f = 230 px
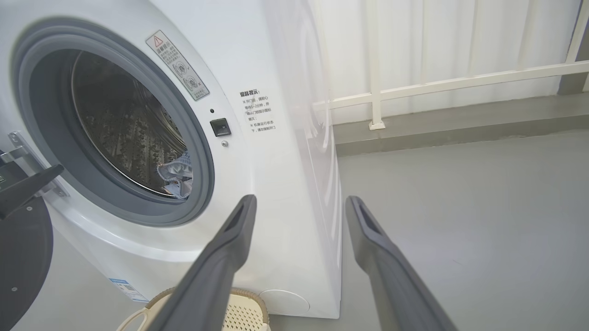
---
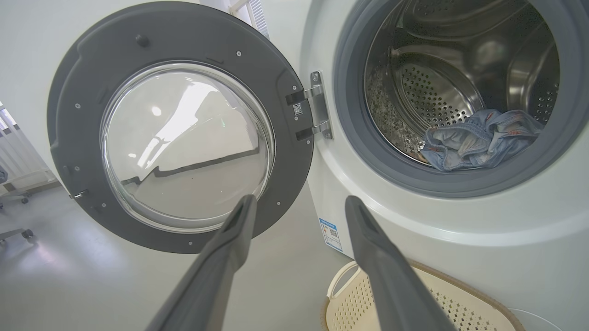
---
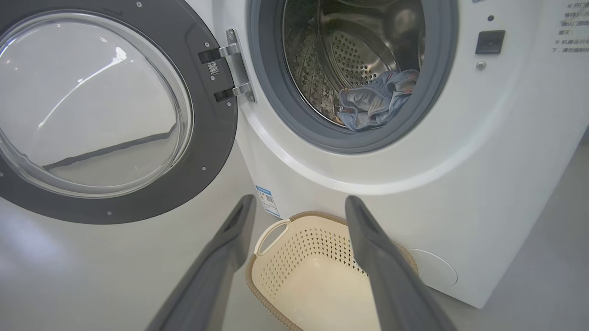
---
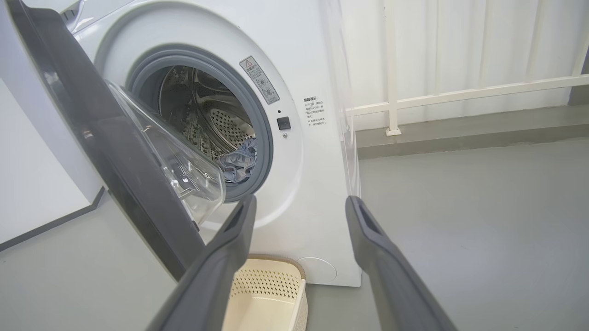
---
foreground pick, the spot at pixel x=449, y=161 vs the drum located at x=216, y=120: The drum located at x=216, y=120.
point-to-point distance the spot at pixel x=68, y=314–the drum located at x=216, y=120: 867 mm.
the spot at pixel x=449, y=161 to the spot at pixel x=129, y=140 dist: 1190 mm.
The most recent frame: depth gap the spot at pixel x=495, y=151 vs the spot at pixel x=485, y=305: 497 mm.
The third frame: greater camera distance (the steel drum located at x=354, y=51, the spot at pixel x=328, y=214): The steel drum located at x=354, y=51.
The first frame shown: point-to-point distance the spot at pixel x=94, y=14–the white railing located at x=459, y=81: 1232 mm.
